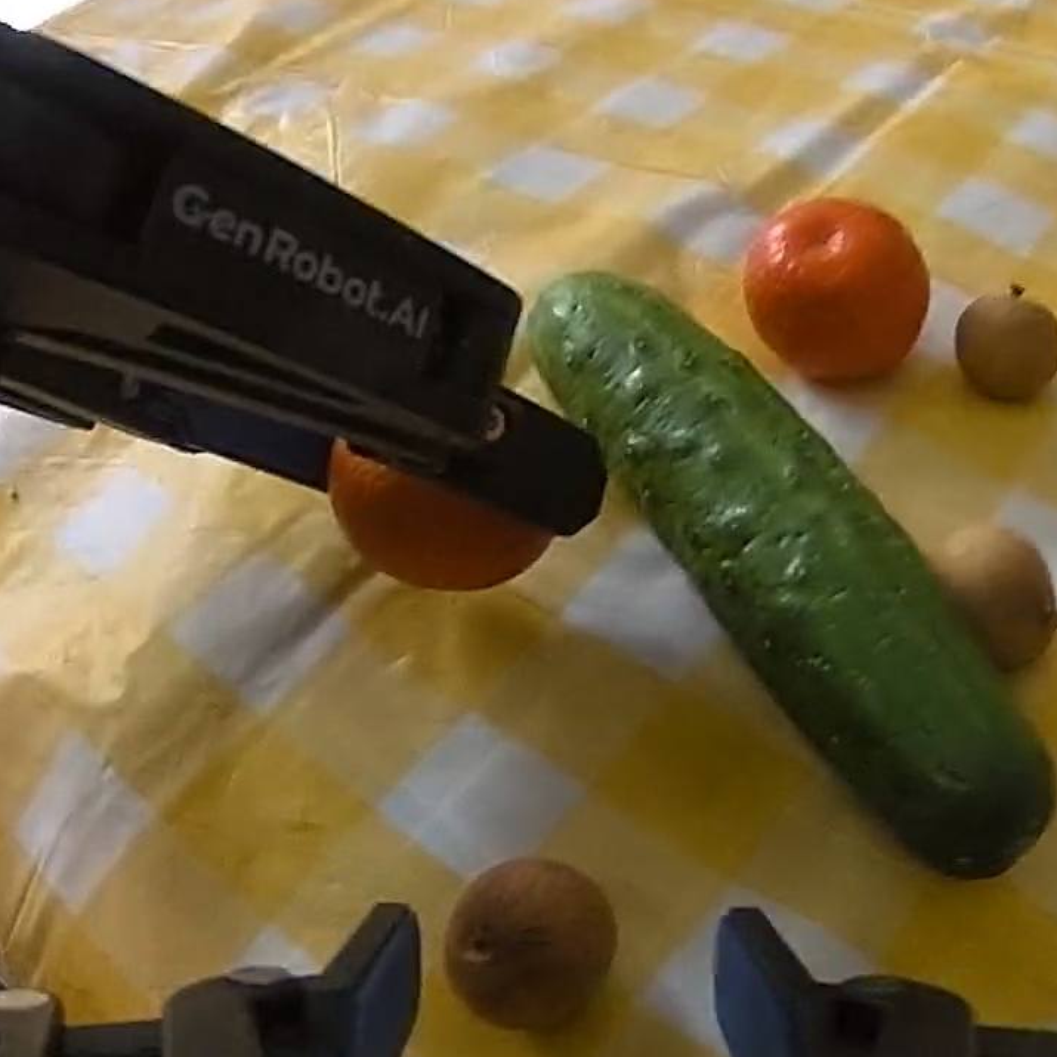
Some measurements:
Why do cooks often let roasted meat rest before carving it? Resting helps the meat hold on to its juices when it is cut.
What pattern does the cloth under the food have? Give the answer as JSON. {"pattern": "checked", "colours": ["yellow", "white"]}
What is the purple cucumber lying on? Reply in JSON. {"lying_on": "a tablecloth", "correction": "the cucumber is green, not purple"}
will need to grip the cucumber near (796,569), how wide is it approx. 3.6 cm
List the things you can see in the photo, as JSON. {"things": ["cucumber", "two orange citrus fruits", "three small round brown fruits", "tablecloth", "black robot gripper with lettering", "gripper jaws at the bottom edge"]}
